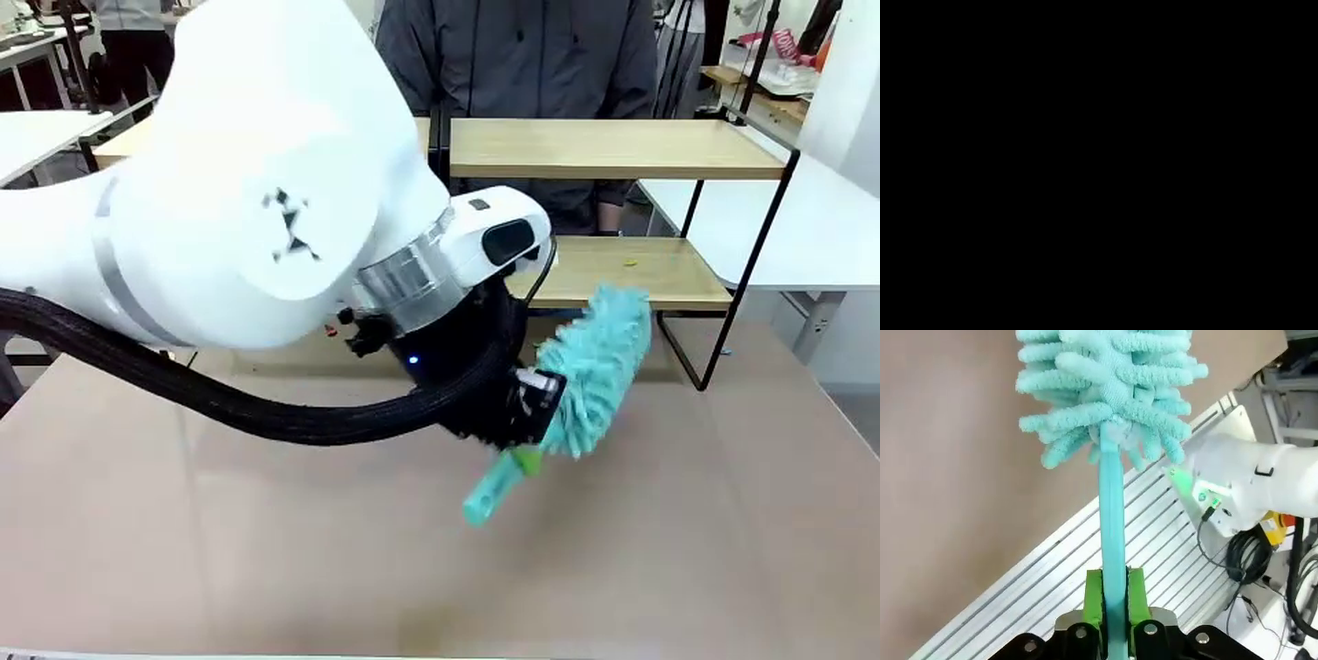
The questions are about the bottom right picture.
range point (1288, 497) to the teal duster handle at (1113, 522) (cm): 41.1
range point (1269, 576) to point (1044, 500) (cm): 65.8
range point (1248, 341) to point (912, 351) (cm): 46.0
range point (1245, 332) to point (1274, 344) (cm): 7.8
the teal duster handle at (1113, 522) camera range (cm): 12.2
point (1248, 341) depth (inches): 16.6
